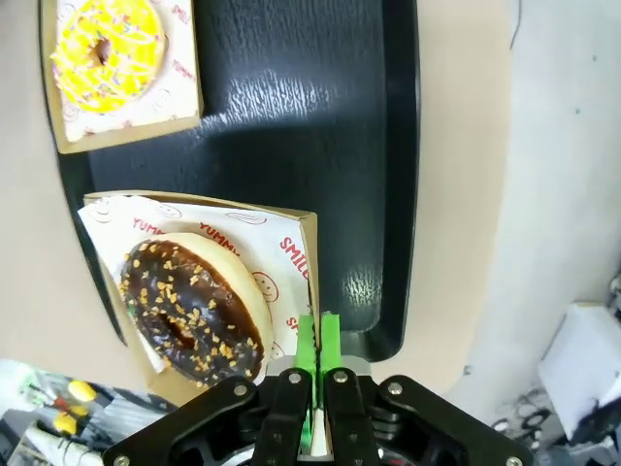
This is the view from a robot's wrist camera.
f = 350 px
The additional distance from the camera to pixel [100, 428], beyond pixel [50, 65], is 0.542 meters.
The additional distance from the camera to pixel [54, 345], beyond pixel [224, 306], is 0.250 meters.
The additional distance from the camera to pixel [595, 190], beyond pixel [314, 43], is 0.876 meters.
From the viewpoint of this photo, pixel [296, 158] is 0.256 meters away.
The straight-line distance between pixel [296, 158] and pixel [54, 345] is 0.432 meters.
